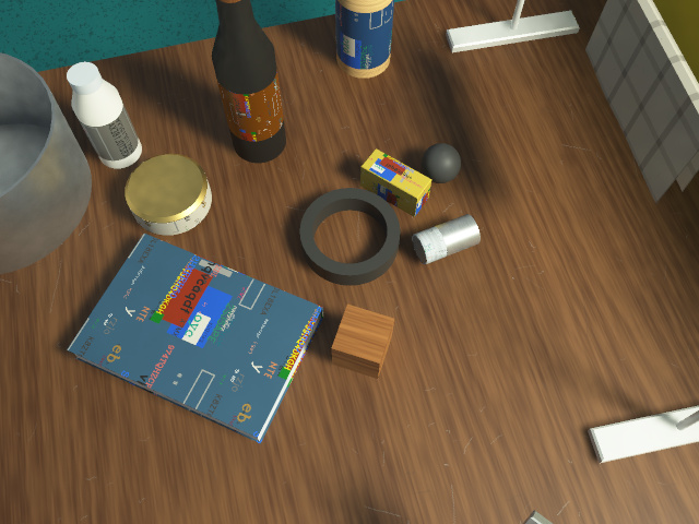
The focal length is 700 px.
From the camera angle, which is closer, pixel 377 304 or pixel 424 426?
pixel 424 426

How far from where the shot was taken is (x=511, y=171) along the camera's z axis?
2.542 ft

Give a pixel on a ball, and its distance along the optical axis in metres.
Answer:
(440, 163), 0.733 metres

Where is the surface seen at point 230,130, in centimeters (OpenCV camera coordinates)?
(-12.6, -14.0, 74.9)

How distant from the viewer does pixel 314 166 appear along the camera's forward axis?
0.778 meters

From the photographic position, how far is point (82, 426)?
649mm

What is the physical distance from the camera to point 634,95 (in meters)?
0.596

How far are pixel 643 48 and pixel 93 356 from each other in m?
0.549

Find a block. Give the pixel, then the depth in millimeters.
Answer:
(362, 341), 637 millimeters

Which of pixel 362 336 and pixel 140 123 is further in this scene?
pixel 140 123

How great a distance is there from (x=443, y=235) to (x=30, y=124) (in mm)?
485

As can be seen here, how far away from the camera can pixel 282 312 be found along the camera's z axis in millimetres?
672

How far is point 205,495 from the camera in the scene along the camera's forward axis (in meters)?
0.621

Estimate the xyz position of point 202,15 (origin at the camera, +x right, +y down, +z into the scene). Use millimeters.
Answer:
(-442, -741, 2117)

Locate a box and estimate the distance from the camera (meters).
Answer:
(394,182), 0.723 meters

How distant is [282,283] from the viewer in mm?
714

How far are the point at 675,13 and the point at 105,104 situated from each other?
0.663 meters

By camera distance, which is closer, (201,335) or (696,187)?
(201,335)

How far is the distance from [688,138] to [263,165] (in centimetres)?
42.9

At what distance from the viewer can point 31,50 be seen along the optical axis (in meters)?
2.055
